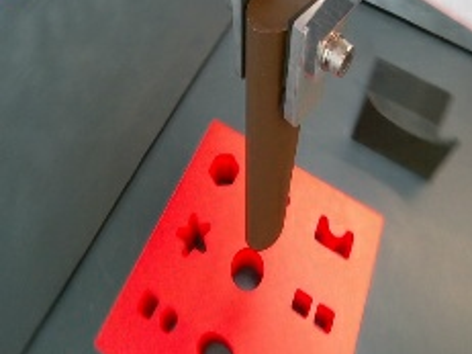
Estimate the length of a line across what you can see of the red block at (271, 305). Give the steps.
True size ≈ 22.4 cm
Opposite edges: (150, 241), (354, 350)
Size in the image = √((354 - 150)² + (350 - 241)²) = 231 px
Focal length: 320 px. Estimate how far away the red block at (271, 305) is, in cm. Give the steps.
Depth = focal length × true size / size in the image = 320 × 22.4 / 231 = 31.0 cm
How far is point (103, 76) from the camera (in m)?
0.398
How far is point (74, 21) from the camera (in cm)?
37.4
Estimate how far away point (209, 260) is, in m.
0.340
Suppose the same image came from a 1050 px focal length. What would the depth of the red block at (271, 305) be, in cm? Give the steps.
Depth = focal length × true size / size in the image = 1050 × 22.4 / 231 = 101.8 cm
